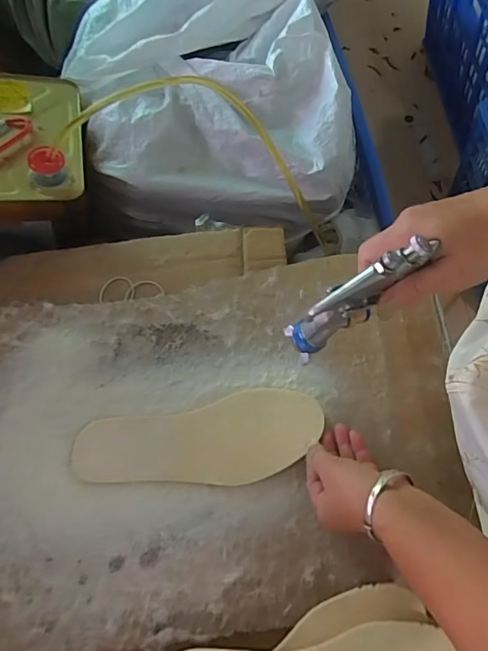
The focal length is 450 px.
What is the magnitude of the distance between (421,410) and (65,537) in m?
0.40

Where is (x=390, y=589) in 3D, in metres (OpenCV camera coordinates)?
(0.139, 0.236, 0.450)

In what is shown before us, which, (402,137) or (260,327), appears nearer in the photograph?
(260,327)

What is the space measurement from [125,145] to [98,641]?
58.4 centimetres

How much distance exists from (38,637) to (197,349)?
296 mm

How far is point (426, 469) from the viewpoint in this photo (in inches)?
19.91

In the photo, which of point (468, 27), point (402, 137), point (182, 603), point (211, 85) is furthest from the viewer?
point (402, 137)

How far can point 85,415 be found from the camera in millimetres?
569

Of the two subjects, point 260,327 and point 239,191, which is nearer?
point 260,327

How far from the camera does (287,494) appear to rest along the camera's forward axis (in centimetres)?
51.4

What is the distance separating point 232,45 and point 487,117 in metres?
0.68

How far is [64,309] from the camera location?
616mm

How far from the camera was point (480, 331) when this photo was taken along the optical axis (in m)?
0.43

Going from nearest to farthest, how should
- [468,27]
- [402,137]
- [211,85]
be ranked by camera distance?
[211,85], [468,27], [402,137]

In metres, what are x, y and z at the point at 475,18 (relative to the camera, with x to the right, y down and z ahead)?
(0.640, -0.853, 1.059)

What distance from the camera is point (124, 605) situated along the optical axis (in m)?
0.51

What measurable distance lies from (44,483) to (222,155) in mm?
480

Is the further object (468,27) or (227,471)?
(468,27)

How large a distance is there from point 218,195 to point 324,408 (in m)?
0.36

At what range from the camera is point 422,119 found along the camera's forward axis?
145.3 centimetres

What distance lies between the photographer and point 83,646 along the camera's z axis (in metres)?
0.51

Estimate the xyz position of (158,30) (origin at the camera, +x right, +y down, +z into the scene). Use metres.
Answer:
(-0.148, -0.510, 0.736)

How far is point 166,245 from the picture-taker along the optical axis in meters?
0.64
